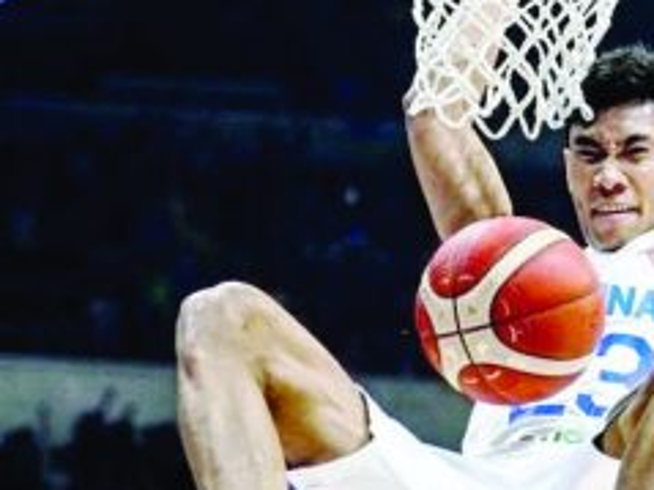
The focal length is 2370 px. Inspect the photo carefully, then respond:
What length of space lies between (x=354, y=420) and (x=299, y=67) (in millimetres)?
7200

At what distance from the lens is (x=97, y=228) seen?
1147cm

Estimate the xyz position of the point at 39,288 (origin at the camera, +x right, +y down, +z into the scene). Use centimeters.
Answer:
(-137, 21, 1130)

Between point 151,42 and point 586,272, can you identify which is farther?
point 151,42

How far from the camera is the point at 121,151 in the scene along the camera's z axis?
11593 millimetres

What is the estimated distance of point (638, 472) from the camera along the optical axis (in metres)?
4.20

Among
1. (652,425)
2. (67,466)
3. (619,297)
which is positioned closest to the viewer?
(652,425)

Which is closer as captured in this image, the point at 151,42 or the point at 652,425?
the point at 652,425

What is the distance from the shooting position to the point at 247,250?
1135 cm

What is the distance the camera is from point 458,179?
5435 millimetres

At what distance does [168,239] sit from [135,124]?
0.65 meters

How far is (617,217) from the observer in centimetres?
519

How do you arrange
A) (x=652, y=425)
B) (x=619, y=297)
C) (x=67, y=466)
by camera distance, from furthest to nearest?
1. (x=67, y=466)
2. (x=619, y=297)
3. (x=652, y=425)

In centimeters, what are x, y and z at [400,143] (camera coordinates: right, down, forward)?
(36, -50, 1160)

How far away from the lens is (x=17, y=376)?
11233mm

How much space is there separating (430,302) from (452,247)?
0.38ft

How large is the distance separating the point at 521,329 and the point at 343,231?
22.7 ft

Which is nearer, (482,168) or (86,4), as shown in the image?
(482,168)

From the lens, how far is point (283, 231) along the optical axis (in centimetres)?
1138

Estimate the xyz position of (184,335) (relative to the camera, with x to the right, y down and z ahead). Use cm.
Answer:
(-27, 17, 452)

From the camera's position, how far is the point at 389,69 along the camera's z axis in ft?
38.2

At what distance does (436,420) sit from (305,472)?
6777 millimetres

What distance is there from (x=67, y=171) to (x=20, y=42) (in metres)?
0.67
